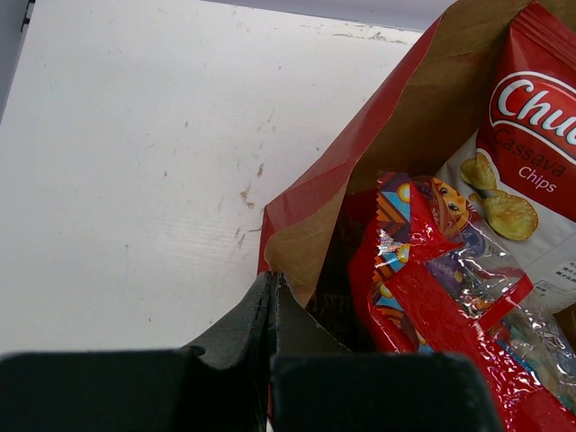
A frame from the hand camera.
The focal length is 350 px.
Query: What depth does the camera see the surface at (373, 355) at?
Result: approximately 34 mm
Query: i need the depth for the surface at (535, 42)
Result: approximately 172 mm
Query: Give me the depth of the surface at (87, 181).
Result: approximately 394 mm
